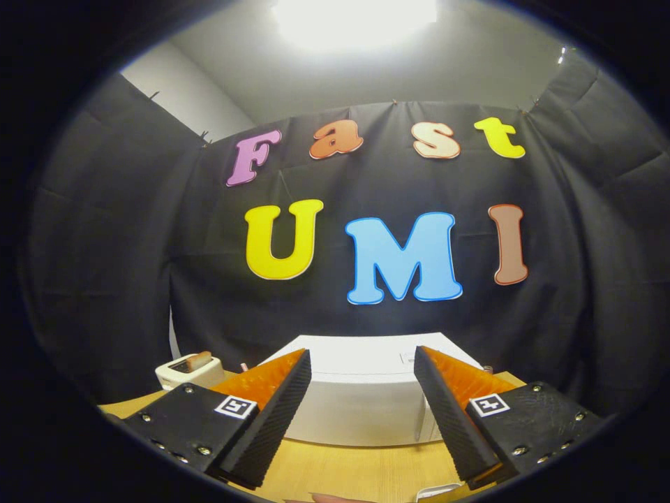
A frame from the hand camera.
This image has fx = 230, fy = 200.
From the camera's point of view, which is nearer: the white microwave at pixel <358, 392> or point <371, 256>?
The white microwave at pixel <358, 392>
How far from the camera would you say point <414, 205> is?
685 millimetres
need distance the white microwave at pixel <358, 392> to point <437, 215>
598 millimetres
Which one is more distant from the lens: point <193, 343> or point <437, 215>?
Point <193, 343>
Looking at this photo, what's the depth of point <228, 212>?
870 millimetres
